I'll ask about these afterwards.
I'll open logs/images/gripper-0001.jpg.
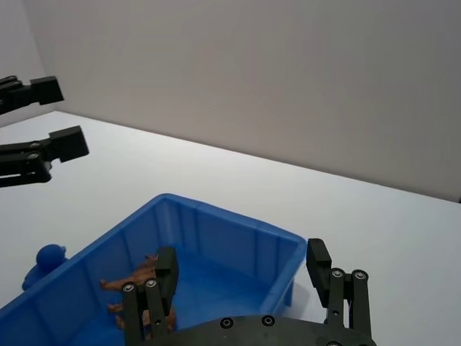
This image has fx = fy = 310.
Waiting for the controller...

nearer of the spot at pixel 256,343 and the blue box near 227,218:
The spot at pixel 256,343
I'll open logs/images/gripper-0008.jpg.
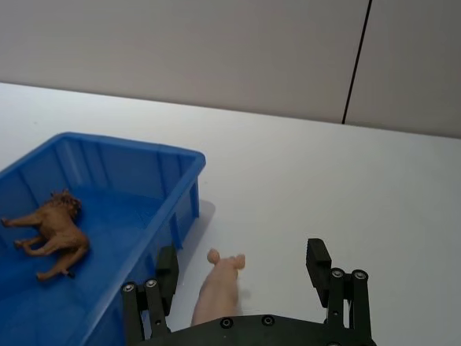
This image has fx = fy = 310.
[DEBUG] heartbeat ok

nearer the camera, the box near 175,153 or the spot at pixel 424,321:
The spot at pixel 424,321
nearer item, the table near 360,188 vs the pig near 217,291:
The pig
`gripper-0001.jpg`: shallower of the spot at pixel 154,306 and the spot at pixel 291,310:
The spot at pixel 154,306
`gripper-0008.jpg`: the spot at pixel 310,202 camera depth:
0.362 m
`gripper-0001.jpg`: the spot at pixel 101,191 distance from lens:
0.493 m
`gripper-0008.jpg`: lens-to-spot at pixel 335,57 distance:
0.478 m
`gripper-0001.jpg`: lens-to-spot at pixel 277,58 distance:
0.494 m
